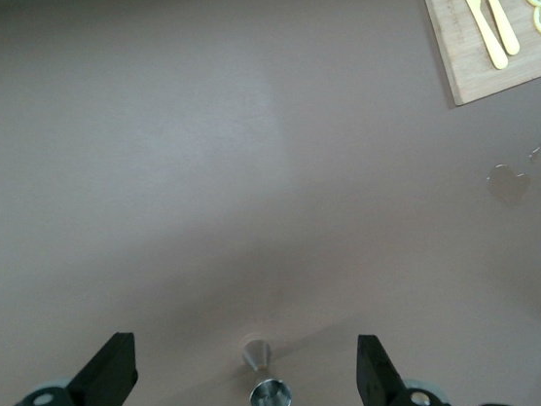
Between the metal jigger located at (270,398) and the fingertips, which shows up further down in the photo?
the metal jigger located at (270,398)
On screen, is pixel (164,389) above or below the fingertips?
below
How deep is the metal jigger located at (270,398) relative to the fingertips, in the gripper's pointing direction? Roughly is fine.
10 inches
